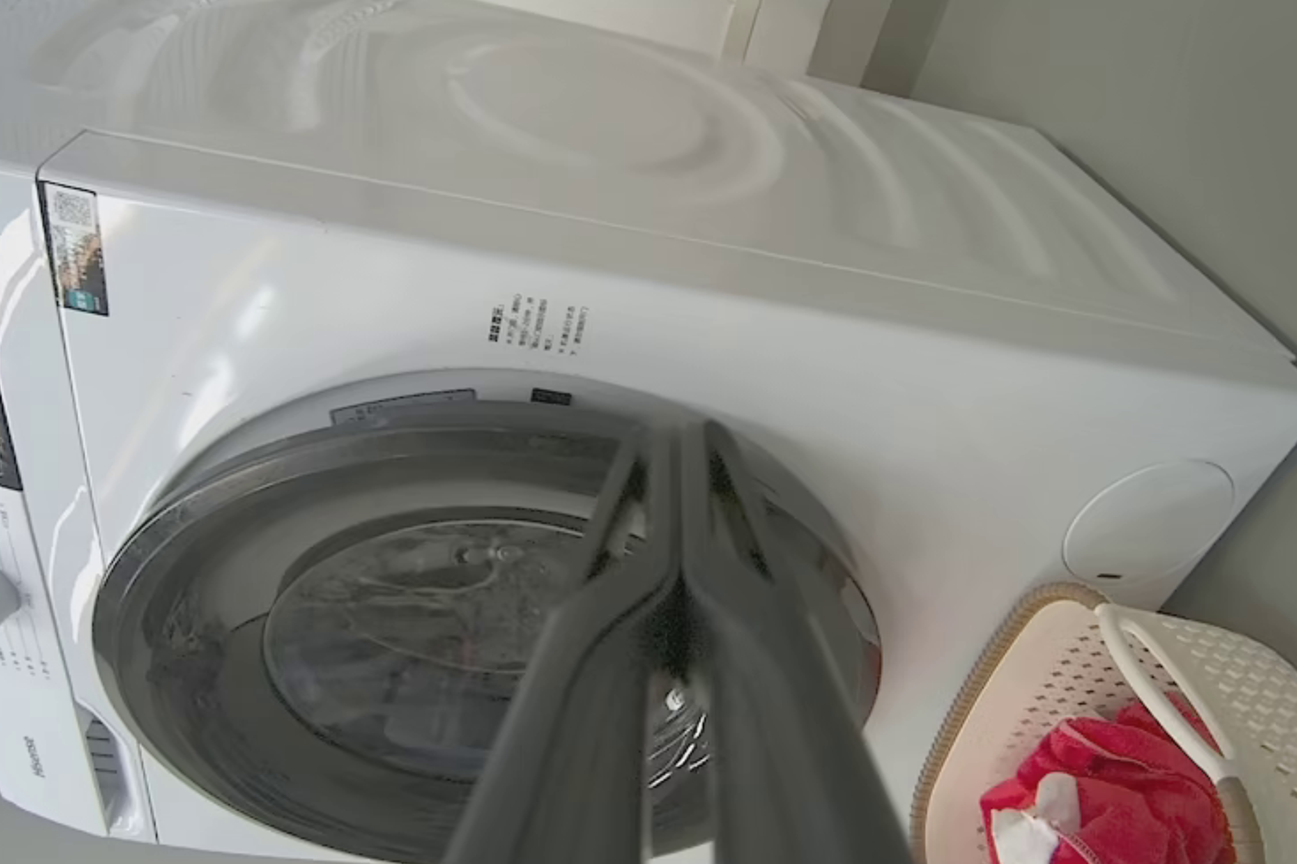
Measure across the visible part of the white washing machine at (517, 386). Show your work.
True size ≈ 63.2 cm
Endpoints: (413, 861), (596, 32)
Size in pixels = √((596 − 413)² + (861 − 32)²) = 849 px
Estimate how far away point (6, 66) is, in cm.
44.8
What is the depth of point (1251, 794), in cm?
38.0
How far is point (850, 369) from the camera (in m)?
0.443
